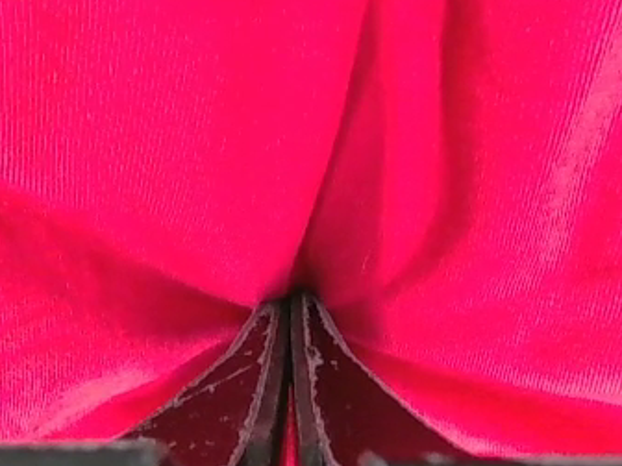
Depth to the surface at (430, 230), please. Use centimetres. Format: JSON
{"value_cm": 11.5}
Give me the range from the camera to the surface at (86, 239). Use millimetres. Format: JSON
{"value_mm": 117}
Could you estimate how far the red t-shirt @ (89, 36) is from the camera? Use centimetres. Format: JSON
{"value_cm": 9.7}
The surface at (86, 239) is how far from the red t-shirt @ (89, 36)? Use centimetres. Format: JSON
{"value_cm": 3.5}
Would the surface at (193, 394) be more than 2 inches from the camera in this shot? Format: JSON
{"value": true}
